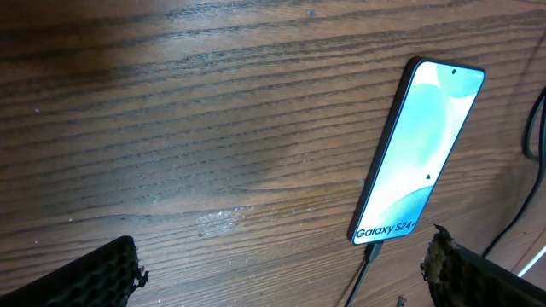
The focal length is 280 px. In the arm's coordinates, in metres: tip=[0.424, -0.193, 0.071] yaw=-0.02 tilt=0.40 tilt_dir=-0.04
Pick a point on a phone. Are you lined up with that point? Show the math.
Phone: at (440, 84)
Where the gripper would land: (219, 157)
Offset right in the picture ≈ 0.153 m
Offset up in the picture ≈ 0.032 m
Picture right, in the arm's axes = (cos(yaw), sin(yaw)) = (cos(-0.02), sin(-0.02)) = (1.000, -0.020)
Picture up, in the arm's axes = (-sin(yaw), cos(yaw)) = (0.020, 1.000)
Move = offset right × picture right + offset up × picture up = 0.153 × (1.000, -0.020) + 0.032 × (0.020, 1.000) = (0.154, 0.029) m
Target = tip + move = (0.424, -0.193) + (0.154, 0.029) = (0.578, -0.164) m
Distance to move = √(0.154² + 0.029²) = 0.157 m
Lined up (within 0.02 m)? 0.157 ≥ 0.02, so no
